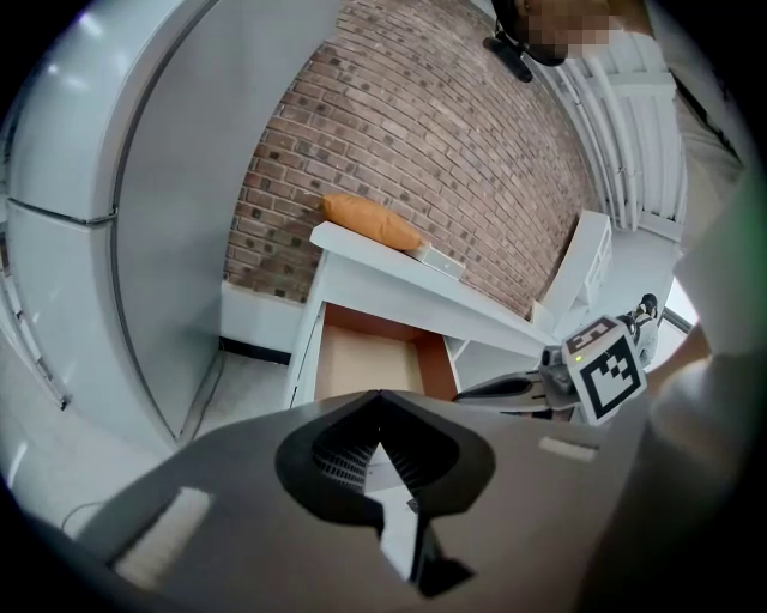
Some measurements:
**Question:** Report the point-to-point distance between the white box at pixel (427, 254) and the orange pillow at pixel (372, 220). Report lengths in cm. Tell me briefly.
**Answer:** Estimated: 24.5 centimetres.

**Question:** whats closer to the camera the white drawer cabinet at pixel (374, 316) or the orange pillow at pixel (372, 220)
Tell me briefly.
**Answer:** Should be the white drawer cabinet.

